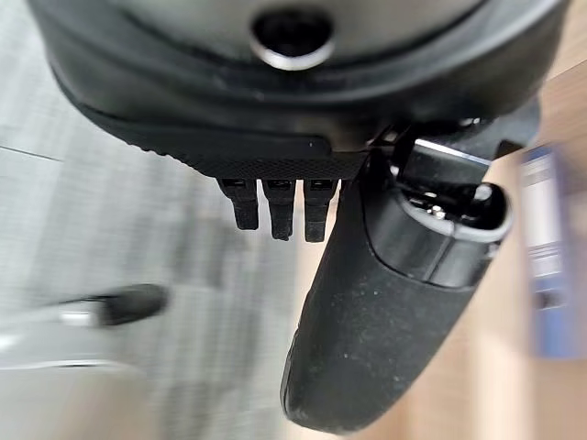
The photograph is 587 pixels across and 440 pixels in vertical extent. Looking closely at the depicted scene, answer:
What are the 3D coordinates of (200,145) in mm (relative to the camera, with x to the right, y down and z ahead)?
(-23, -19, 61)

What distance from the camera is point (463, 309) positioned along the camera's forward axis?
0.211 ft

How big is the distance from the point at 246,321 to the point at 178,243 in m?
0.219

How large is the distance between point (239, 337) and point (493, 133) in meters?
0.624

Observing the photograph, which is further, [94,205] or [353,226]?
[94,205]

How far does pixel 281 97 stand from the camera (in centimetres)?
4.8

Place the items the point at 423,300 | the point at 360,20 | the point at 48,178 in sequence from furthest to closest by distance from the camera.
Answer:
1. the point at 48,178
2. the point at 423,300
3. the point at 360,20

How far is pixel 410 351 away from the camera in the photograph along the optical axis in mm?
69

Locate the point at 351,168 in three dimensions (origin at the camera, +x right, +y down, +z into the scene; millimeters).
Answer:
(12, -18, 78)

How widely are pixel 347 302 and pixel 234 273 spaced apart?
0.578m

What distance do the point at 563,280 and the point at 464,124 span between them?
0.416 metres

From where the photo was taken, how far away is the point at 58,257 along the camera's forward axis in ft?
1.549

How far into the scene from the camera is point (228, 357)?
1.909 ft

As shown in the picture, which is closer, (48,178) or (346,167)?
(346,167)

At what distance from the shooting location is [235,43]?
4.3 centimetres

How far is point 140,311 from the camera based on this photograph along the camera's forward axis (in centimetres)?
50.8

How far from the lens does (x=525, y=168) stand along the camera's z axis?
399 mm

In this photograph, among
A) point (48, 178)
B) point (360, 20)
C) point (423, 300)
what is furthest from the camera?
point (48, 178)

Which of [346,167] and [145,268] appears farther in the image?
[145,268]

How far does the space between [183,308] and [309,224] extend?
1.575 ft

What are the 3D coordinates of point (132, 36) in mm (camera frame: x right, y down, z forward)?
(-26, -29, 42)

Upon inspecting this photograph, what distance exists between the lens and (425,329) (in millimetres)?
66

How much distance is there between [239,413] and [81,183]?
1.768ft
